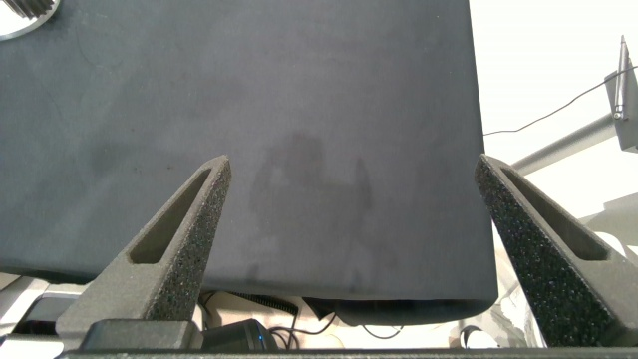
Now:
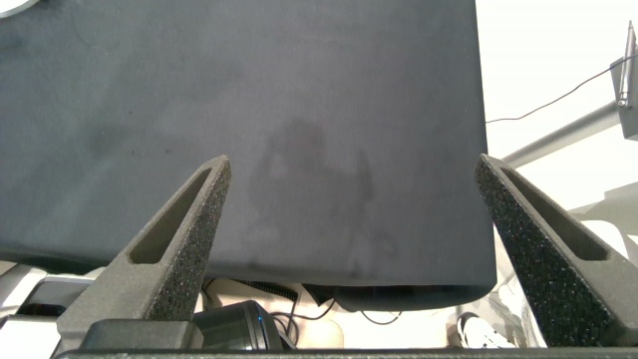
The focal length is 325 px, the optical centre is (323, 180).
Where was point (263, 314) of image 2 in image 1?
[264, 333]
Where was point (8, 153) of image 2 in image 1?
[11, 170]
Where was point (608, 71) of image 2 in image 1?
[603, 84]
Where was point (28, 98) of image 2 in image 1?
[32, 116]
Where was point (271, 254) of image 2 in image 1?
[272, 270]
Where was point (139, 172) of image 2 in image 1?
[140, 188]
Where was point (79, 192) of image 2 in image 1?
[80, 209]
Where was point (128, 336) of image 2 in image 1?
on the gripper
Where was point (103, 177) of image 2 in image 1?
[104, 193]
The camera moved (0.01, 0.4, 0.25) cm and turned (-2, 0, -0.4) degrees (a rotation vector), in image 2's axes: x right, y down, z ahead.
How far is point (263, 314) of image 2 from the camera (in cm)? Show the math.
In image 1: (264, 333)
Lens distortion: small
Without the rotation = (264, 333) rotated by (2, 0, 0.4) degrees = (264, 319)
Disparity in y = 319 − 314 = 5 px, too small to triangulate
Estimated depth ≈ 19.8 cm
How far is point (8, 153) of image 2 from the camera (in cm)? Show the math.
In image 1: (11, 170)
Lens distortion: small
Without the rotation = (11, 170) rotated by (2, 0, 0.4) degrees = (11, 156)
Disparity in x = 11 − 8 = 3 px, too small to triangulate
Estimated depth ≈ 31.0 cm
